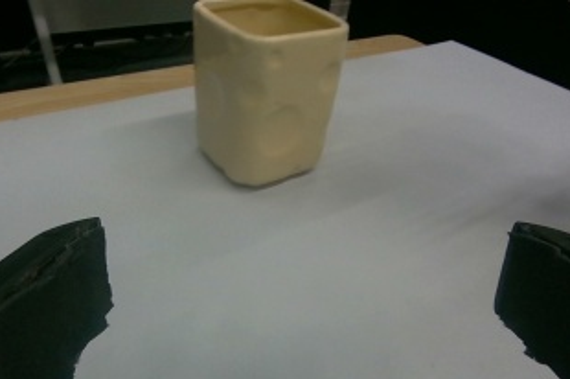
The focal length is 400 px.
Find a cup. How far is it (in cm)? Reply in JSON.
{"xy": [269, 41], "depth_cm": 22.1}
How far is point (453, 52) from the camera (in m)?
0.568
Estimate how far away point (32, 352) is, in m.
0.063
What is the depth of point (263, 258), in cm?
24.8
